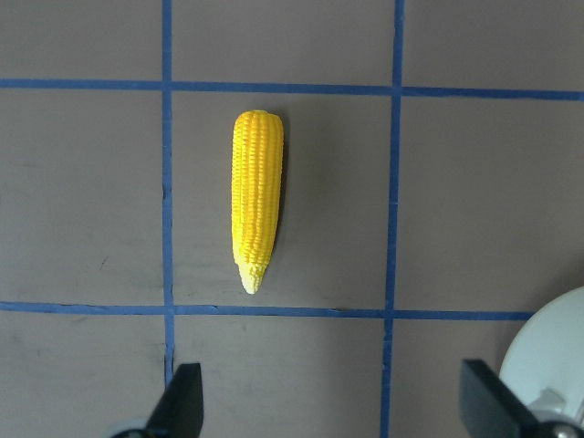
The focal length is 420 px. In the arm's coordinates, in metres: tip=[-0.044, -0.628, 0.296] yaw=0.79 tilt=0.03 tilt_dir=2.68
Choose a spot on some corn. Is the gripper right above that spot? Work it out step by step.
Corn: pixel (258, 131)
Spot straight below the gripper: (308, 251)
Gap right in the picture ~ -0.048 m
Gap up in the picture ~ 0.123 m
Picture right, in the arm's axes = (cos(yaw), sin(yaw)) = (cos(0.79), sin(0.79)) = (0.704, 0.710)
Picture up, in the arm's axes = (-sin(yaw), cos(yaw)) = (-0.710, 0.704)
Move = gap right * picture right + gap up * picture up = -0.048 * (0.704, 0.710) + 0.123 * (-0.710, 0.704) = (-0.121, 0.053) m
New position = tip + move = (-0.044, -0.628) + (-0.121, 0.053) = (-0.165, -0.575) m
Distance to move = sqrt((-0.121)**2 + 0.053**2) = 0.132 m
Lined up (within 0.02 m)? 0.132 >= 0.02, so no
